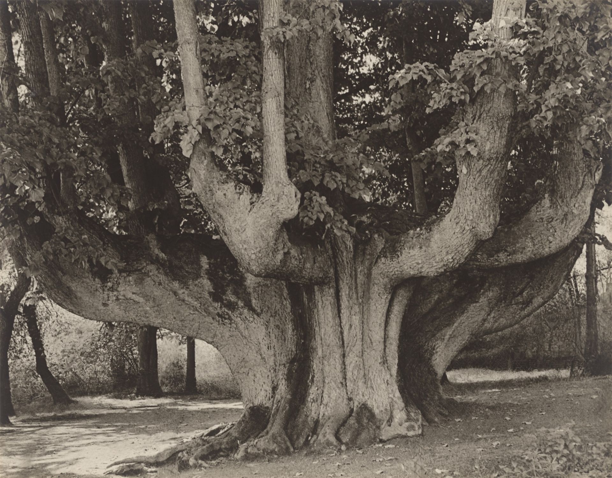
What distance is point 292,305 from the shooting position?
9406mm

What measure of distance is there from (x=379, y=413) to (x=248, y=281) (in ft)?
8.62

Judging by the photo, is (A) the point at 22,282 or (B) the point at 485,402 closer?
(B) the point at 485,402

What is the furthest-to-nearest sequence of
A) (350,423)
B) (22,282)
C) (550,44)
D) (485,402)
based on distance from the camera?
1. (22,282)
2. (485,402)
3. (350,423)
4. (550,44)

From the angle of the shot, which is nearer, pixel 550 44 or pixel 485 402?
pixel 550 44

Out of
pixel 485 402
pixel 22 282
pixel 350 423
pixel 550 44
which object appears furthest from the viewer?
pixel 22 282

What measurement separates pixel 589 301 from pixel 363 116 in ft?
21.8

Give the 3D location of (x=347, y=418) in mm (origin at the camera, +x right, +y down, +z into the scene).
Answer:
(568, 2426, 8812)

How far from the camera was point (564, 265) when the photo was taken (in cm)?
989

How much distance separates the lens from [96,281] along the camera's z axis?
9.12m

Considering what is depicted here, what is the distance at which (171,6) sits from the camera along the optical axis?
38.6 feet

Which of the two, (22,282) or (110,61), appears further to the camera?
(22,282)

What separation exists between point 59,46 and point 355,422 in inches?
330

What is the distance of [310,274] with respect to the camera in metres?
8.53

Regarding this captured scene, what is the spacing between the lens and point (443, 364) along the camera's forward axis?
397 inches

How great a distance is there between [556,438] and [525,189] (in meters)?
5.41

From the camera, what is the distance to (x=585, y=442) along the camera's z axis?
705 cm

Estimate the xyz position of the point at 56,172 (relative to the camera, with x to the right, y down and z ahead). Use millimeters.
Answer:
(-3501, -928, 9125)

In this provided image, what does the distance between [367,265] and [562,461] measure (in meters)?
3.67

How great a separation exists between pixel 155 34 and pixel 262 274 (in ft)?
19.7

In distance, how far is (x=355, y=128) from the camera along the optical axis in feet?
44.2

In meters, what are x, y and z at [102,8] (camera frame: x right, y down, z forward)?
(-3.51, -3.98, 11.24)

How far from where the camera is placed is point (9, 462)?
9883 millimetres
